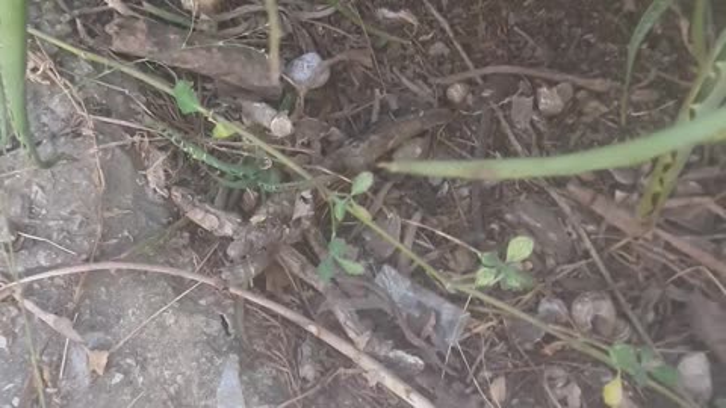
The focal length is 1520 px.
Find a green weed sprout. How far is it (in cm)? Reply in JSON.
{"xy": [338, 242], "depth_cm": 95.6}
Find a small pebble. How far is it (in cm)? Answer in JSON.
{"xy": [307, 71], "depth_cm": 102.3}
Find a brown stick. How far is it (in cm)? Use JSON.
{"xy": [530, 73], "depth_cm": 103.9}
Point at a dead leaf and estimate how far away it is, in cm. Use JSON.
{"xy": [53, 321], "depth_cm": 94.8}
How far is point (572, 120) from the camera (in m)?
1.034
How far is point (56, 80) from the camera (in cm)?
99.5
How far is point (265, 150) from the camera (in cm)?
98.7
